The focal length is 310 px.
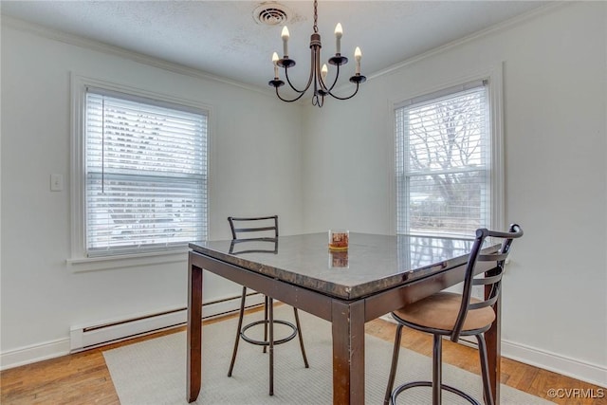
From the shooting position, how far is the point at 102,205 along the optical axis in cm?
242

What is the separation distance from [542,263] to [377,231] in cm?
127

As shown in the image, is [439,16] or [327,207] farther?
[327,207]

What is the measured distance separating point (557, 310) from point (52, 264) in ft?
11.2

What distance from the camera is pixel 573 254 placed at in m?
1.89

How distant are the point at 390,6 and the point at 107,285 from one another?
285cm

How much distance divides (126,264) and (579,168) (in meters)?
3.25

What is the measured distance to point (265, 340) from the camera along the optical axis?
7.29 ft

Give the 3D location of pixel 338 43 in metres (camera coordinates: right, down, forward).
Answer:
(0.16, -0.74, 1.43)

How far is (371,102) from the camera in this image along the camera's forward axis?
3.01 metres

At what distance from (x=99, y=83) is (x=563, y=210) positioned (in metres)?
3.37

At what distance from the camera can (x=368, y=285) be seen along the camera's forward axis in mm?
819

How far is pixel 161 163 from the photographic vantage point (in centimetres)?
272

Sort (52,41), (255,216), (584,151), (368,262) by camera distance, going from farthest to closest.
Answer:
(255,216)
(52,41)
(584,151)
(368,262)

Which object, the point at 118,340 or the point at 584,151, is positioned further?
the point at 118,340

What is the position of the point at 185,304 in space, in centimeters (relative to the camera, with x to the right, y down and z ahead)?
(-107, 93, 280)

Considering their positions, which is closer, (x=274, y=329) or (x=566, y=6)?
(x=566, y=6)

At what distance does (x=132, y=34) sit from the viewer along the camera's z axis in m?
2.27

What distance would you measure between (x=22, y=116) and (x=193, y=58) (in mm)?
1293

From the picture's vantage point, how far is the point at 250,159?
3.32m

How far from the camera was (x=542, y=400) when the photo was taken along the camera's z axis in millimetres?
1664

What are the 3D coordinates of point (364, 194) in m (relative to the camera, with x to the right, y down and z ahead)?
(0.61, -0.08, 3.08)

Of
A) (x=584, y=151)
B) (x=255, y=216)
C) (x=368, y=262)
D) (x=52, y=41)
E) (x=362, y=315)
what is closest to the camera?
(x=362, y=315)
